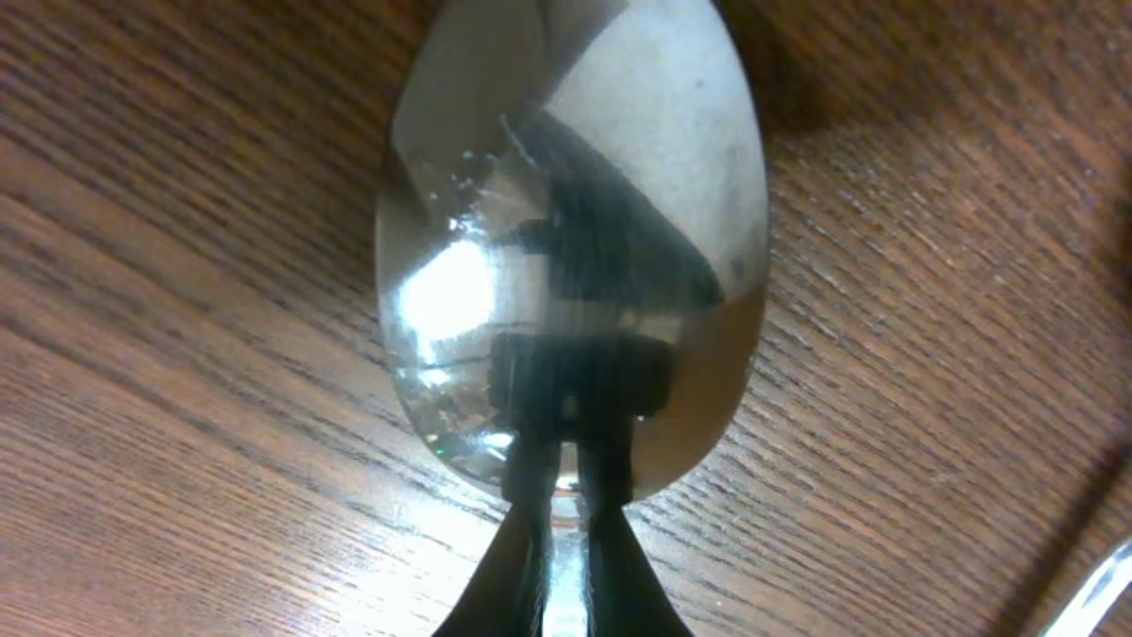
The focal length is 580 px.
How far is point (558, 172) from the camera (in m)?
0.07
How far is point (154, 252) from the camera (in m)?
0.07
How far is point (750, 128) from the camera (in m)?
0.06
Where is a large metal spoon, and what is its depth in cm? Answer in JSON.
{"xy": [572, 209], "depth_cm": 6.7}
